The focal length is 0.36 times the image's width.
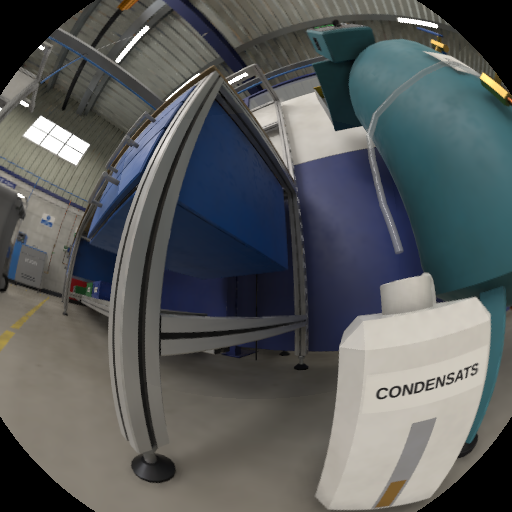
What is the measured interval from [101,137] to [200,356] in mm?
7249

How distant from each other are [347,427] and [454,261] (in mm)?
275

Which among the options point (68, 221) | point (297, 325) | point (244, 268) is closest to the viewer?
point (297, 325)

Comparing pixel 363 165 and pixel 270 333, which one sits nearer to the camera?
pixel 270 333

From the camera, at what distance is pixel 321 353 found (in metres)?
0.83

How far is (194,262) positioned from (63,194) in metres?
5.76

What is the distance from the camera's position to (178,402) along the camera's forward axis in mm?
298

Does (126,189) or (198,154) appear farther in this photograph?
(198,154)

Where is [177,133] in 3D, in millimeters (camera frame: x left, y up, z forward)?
(114, 178, 206)

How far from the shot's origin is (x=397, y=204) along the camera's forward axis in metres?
0.63

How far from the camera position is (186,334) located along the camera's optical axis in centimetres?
19.3

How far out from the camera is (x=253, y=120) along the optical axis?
0.49 metres

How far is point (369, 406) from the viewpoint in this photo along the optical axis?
2.82 inches

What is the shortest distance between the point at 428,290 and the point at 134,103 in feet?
23.57

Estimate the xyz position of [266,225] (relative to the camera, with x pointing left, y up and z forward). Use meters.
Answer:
(-0.033, 0.095, 0.559)

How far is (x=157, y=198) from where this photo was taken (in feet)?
0.58

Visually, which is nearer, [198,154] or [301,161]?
[198,154]

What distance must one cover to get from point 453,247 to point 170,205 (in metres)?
0.40

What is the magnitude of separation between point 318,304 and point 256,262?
340 mm

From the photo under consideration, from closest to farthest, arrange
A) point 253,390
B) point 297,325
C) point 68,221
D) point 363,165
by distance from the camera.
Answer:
point 253,390 → point 297,325 → point 363,165 → point 68,221

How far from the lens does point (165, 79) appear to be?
9.701 ft

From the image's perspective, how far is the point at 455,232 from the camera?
0.484ft

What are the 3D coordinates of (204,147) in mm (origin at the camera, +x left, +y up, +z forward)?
(110, 233, 332)
